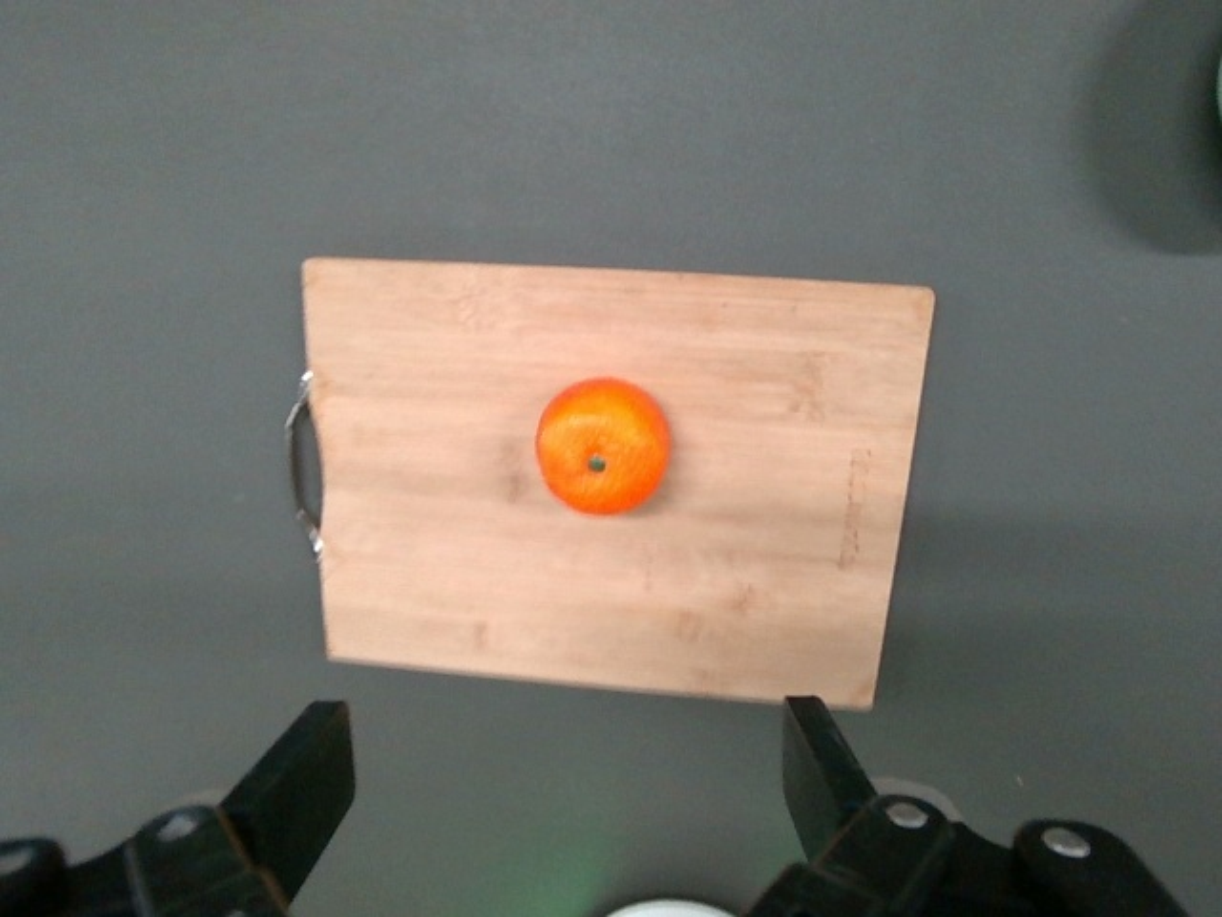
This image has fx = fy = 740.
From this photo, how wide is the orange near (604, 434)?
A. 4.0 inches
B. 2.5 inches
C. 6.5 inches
B
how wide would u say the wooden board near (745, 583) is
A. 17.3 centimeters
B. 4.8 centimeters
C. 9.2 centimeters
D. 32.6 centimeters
D
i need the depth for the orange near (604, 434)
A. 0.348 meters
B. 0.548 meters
A
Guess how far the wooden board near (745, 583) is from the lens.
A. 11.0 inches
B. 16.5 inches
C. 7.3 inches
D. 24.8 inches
B
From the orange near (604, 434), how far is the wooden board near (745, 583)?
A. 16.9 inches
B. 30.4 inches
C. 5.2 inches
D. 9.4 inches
C
